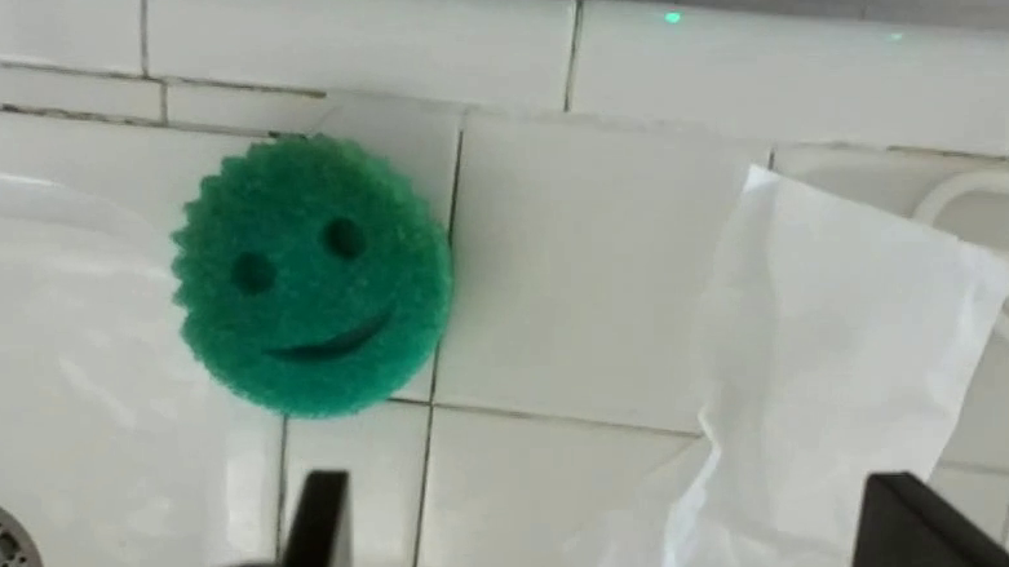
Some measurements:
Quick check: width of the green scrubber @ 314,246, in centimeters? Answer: Probably around 9.4 centimeters.
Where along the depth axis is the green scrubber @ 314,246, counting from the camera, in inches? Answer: Roughly 12.6 inches.
